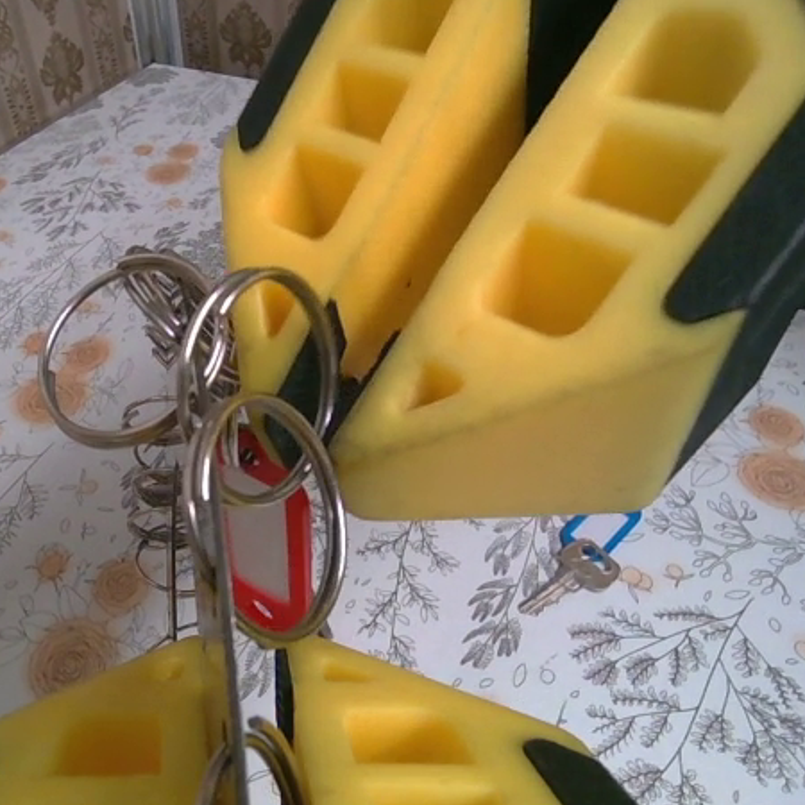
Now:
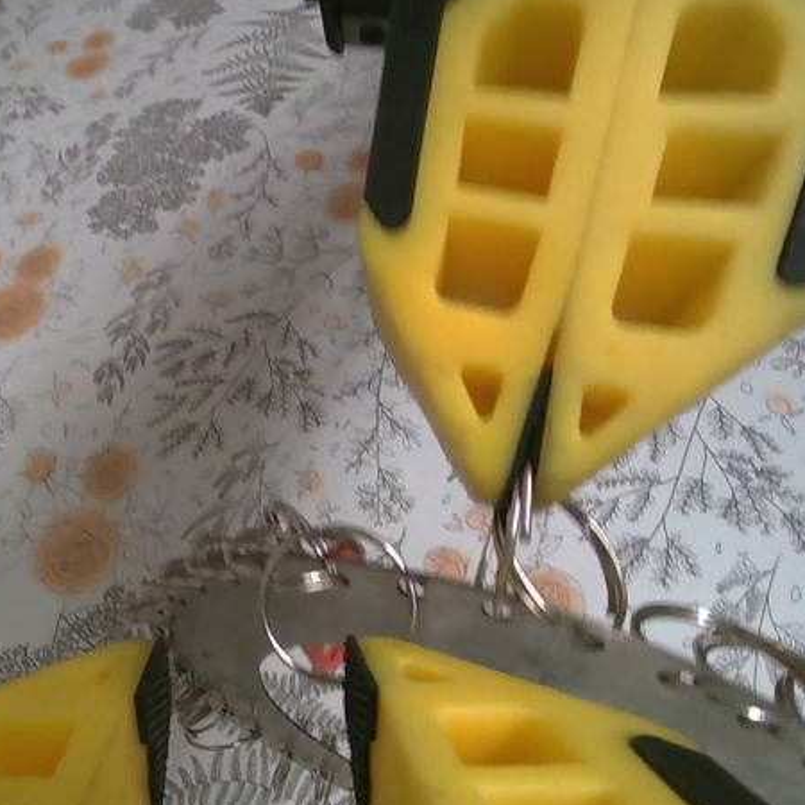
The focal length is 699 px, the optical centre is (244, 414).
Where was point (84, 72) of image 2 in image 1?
[164, 178]
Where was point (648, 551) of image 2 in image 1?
[660, 784]
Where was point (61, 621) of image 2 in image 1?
hidden
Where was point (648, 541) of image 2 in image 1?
[661, 772]
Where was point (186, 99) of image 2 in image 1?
hidden
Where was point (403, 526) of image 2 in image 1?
hidden
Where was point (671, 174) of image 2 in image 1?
moved
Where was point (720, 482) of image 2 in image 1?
[741, 722]
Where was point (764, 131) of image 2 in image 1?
moved
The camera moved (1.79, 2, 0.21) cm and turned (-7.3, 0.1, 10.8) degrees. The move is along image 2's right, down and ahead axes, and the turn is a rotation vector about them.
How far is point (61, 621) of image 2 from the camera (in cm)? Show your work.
Match in image 1: hidden, so can't triangulate
Depth ≈ 29.9 cm
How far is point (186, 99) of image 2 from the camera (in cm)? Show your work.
Match in image 1: hidden, so can't triangulate
Depth ≈ 52.3 cm
